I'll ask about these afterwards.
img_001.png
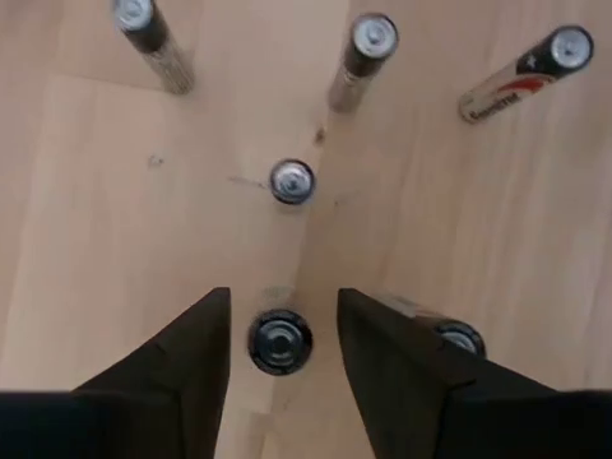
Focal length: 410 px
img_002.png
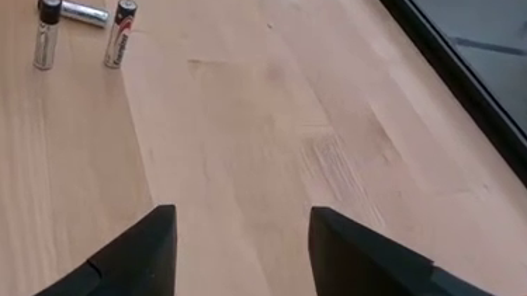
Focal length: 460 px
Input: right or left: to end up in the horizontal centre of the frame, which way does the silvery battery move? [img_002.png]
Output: right
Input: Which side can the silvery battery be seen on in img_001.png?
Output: left
